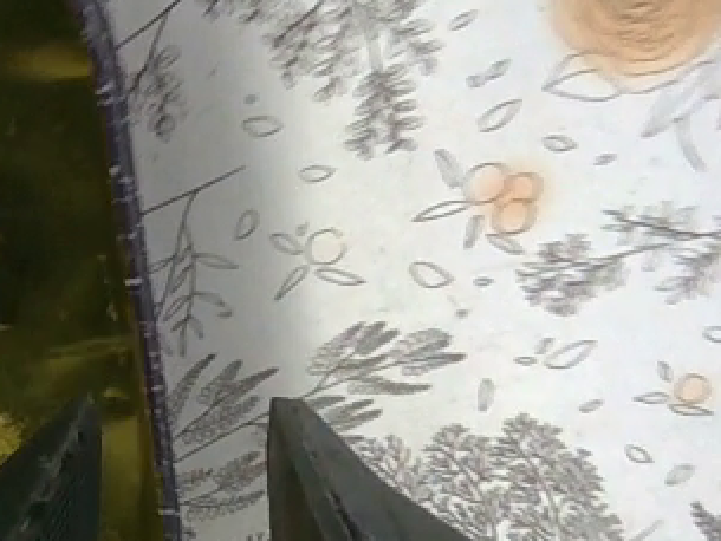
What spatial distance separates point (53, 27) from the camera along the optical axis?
192mm

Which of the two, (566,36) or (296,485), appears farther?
(566,36)

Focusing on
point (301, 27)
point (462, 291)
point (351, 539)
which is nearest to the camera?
point (351, 539)

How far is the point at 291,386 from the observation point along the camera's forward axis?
8.84 inches

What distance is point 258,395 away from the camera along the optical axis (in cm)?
22.3

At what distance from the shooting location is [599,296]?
238 millimetres

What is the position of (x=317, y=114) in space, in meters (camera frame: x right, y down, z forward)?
(-0.009, -0.032, 0.211)

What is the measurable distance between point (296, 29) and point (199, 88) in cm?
2.3

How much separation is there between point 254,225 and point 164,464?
0.055m

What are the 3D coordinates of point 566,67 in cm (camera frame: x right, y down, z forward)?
(4.1, -4.2, 22.2)

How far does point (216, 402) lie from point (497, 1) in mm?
102

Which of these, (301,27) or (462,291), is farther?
(462,291)

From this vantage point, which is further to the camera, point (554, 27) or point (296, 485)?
point (554, 27)

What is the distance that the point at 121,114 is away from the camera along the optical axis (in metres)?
0.199

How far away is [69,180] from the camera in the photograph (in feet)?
0.650

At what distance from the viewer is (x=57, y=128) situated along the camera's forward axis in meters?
0.196

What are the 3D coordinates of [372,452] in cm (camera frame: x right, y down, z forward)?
(0.2, 4.1, 23.3)

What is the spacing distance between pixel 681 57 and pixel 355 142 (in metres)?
0.071

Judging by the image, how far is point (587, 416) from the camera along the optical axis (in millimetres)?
245

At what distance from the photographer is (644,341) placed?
0.243 meters

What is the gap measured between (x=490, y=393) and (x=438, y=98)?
0.068m

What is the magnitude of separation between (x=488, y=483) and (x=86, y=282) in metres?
0.104

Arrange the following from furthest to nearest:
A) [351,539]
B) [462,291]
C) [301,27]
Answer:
[462,291], [301,27], [351,539]
